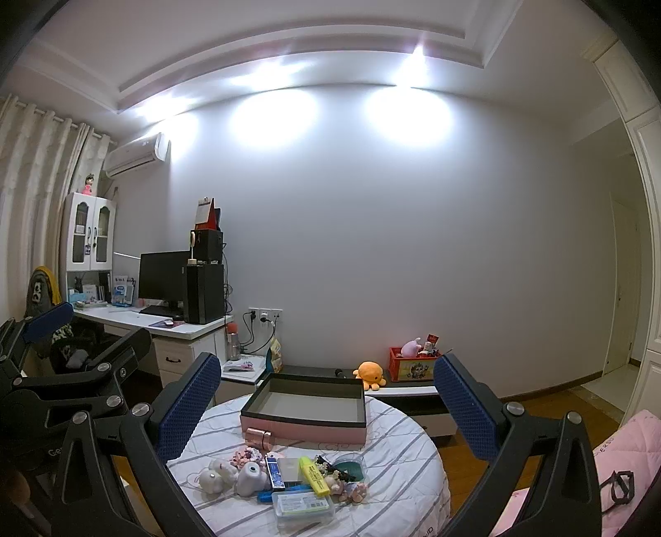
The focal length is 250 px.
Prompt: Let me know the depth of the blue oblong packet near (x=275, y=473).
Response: approximately 330 millimeters

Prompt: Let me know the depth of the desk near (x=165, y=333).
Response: approximately 1192 millimeters

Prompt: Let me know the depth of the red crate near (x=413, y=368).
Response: approximately 1402 millimeters

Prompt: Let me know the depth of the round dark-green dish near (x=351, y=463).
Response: approximately 353 millimeters

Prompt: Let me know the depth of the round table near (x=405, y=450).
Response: approximately 422 millimeters

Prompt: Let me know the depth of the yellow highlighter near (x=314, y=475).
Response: approximately 325 millimeters

